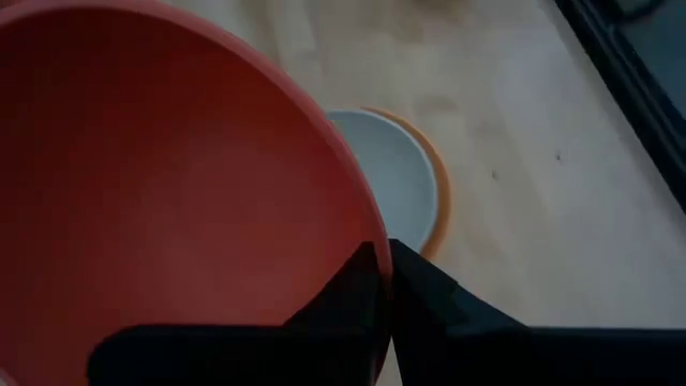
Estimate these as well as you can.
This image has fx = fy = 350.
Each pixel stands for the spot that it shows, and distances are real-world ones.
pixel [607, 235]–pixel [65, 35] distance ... 15 inches
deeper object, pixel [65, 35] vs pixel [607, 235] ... pixel [607, 235]
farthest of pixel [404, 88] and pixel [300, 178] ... pixel [404, 88]
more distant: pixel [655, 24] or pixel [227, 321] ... pixel [655, 24]
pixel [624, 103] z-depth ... 14 inches
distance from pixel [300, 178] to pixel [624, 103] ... 15 inches
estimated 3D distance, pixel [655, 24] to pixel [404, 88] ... 11 inches
